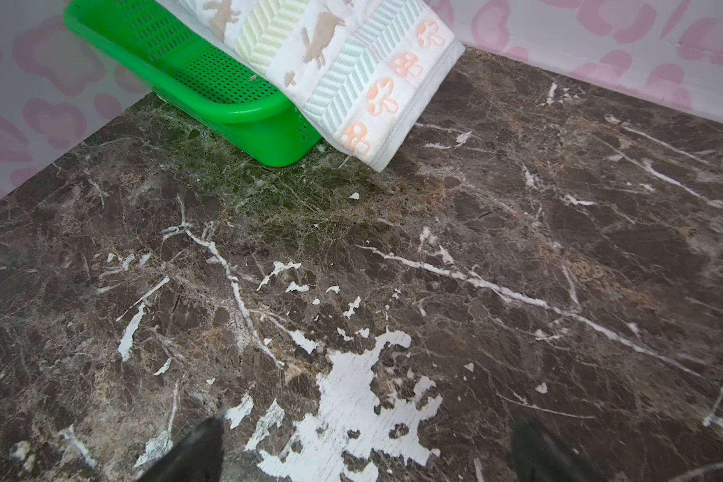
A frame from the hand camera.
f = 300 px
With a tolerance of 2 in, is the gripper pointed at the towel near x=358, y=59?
no
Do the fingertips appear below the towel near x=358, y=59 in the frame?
Yes.
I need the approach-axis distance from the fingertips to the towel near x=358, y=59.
7.7 in or so.
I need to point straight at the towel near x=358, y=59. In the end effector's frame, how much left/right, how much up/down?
You'd move 0.1 in left and 4.5 in up.
